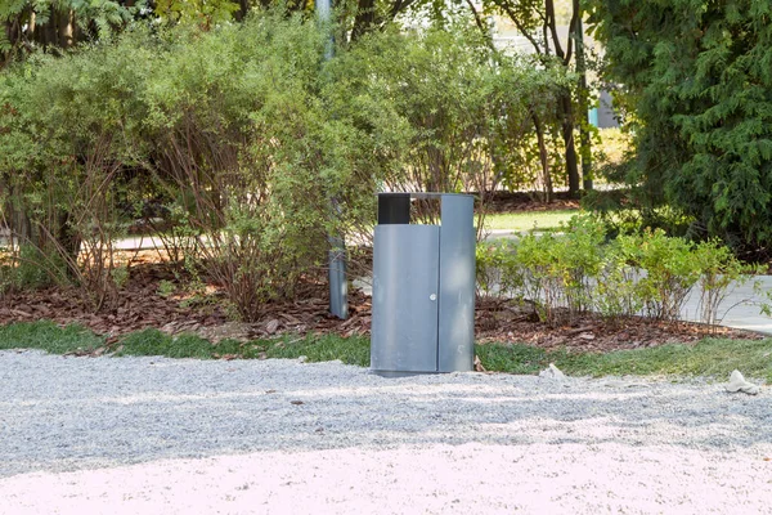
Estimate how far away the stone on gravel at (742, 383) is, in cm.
970.6
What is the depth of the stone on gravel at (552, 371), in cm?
1148.6
